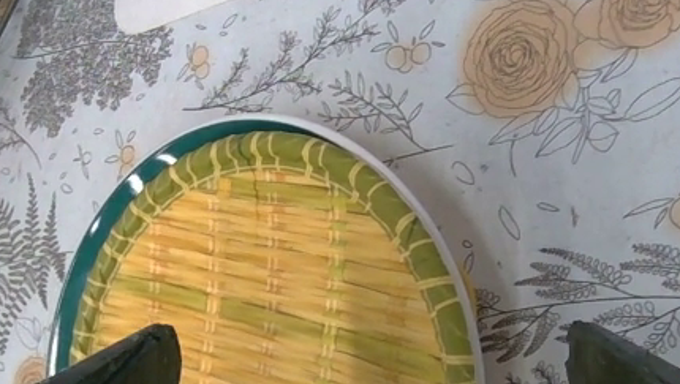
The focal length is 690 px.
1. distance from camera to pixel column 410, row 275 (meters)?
0.200 m
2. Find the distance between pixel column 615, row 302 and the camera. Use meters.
0.201 m
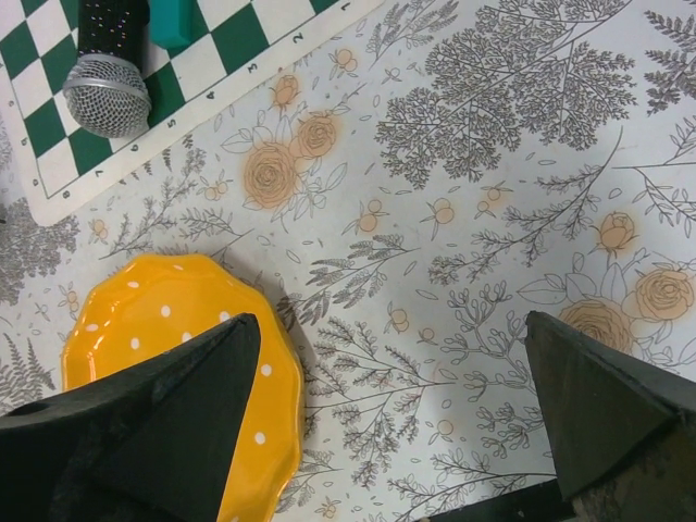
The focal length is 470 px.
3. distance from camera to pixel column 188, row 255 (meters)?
0.313 m
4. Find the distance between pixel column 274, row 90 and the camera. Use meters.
0.319 m
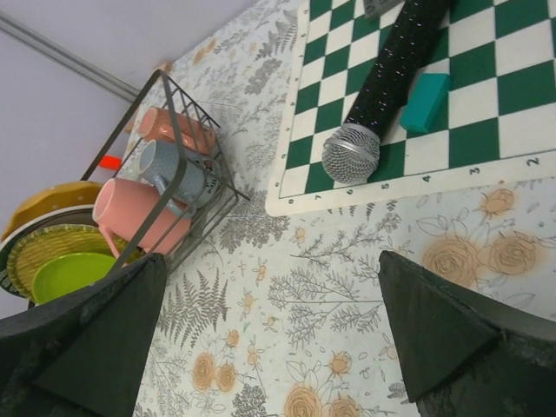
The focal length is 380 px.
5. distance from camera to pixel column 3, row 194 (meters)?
0.763 m
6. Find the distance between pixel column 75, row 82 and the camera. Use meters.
0.889 m
